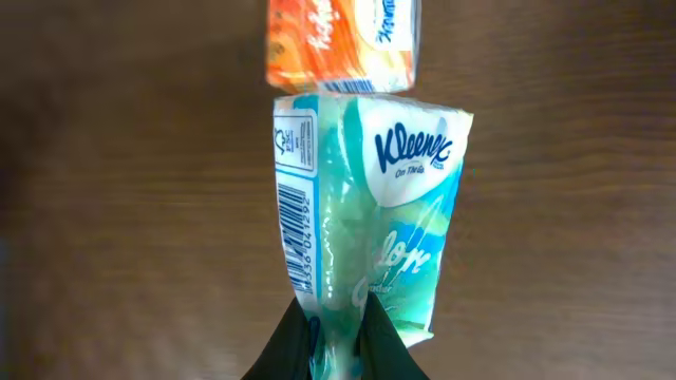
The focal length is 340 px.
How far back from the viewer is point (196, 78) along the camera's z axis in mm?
220

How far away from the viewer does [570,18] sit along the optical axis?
15.9 centimetres

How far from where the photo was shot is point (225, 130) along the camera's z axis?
0.701ft

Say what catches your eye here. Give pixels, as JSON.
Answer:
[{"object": "teal-and-white Kleenex tissue pack", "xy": [364, 211]}]

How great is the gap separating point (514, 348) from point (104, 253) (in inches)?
10.54

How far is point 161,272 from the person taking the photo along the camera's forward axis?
0.750ft

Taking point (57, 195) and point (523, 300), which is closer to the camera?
point (523, 300)

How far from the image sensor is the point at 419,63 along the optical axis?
0.589ft

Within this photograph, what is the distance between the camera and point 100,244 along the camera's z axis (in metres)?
0.244

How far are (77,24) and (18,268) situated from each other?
0.195 metres

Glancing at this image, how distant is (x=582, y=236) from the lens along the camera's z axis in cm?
15.9

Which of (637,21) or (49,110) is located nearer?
(637,21)

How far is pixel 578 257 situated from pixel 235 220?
185 millimetres

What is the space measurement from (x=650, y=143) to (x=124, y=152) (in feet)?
0.987

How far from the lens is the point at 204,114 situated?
0.218m

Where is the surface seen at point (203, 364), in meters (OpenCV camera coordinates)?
(-0.087, 0.112, 0.220)

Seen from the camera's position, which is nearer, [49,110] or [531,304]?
[531,304]

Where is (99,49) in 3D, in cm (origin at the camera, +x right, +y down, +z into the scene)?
(-17.1, -10.2, 24.3)
